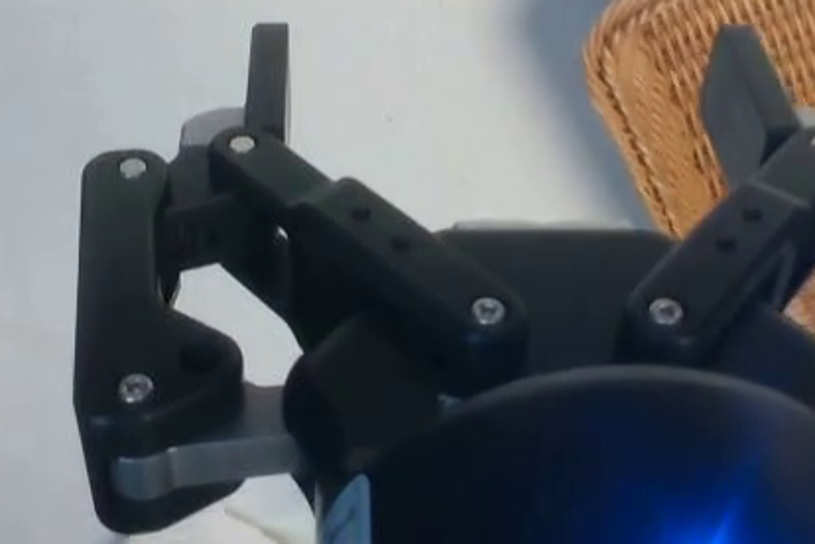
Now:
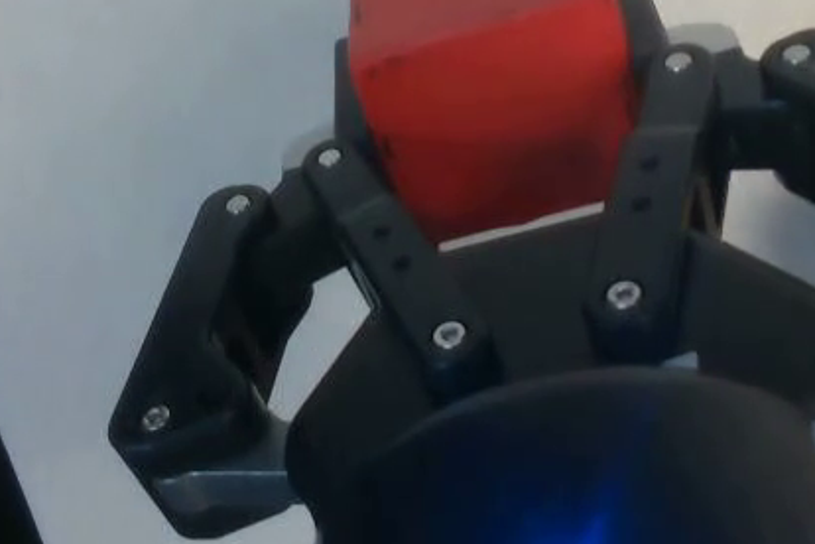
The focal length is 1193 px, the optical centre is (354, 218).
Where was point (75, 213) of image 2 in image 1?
out of view
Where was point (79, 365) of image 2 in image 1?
out of view
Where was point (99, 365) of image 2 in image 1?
out of view
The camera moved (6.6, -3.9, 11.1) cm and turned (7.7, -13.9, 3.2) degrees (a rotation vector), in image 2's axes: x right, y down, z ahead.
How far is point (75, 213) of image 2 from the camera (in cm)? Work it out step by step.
Match in image 1: out of view, so can't triangulate
Depth ≈ 45.0 cm
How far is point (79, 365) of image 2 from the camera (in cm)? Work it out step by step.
Match in image 1: out of view, so can't triangulate
Depth ≈ 49.8 cm
